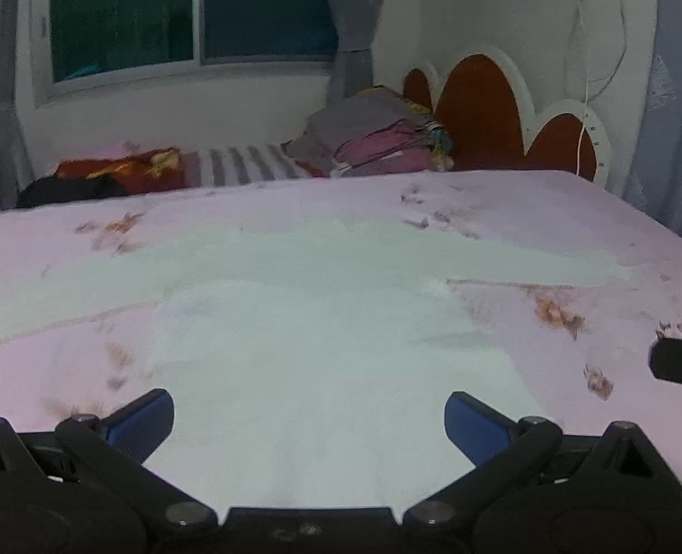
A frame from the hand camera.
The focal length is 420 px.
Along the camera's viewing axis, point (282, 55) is 1987 mm out.
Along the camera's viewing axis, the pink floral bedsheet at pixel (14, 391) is 315 mm out.
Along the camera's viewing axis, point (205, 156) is 1920 mm out.
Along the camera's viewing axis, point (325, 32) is 1999 mm out.
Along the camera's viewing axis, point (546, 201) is 876 mm out.
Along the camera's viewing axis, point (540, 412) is 361 mm out.
